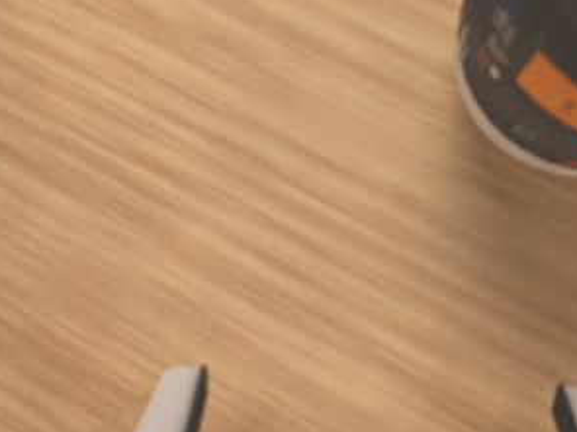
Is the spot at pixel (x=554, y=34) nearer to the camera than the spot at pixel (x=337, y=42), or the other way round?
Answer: Going with the spot at pixel (x=554, y=34).
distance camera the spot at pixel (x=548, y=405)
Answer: Roughly 16.4 cm.
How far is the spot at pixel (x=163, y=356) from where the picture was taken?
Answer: Somewhere near 17.9 cm.
